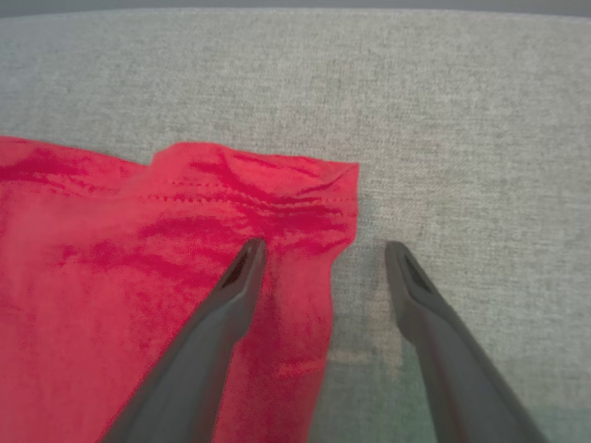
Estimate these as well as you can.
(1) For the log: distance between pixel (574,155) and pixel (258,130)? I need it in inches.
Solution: 4.8
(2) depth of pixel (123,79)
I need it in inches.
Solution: 5.4
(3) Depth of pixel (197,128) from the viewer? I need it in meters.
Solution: 0.127
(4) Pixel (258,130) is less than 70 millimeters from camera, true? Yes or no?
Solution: No
